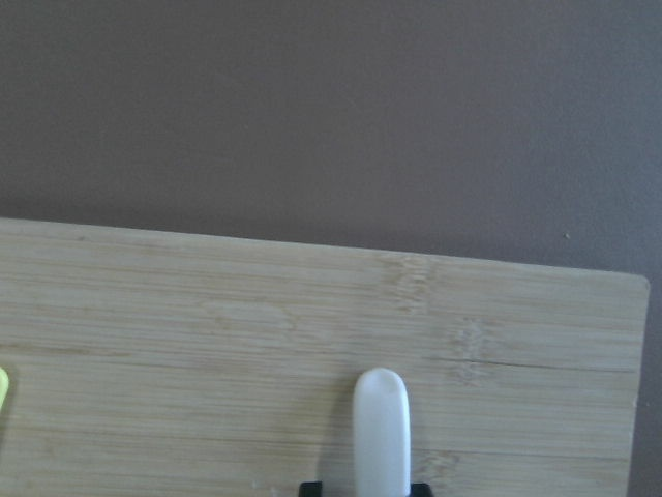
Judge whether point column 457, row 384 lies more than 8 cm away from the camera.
yep

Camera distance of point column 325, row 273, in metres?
Point column 325, row 273 sits about 0.156 m away.

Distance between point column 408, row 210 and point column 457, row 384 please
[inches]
Around 2.5 in, point to point.

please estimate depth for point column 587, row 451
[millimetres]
Roughly 165 mm from the viewpoint.

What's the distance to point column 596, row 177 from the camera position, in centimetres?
I'd say 18.1 cm.

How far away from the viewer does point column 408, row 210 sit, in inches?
Depth: 6.9 in.

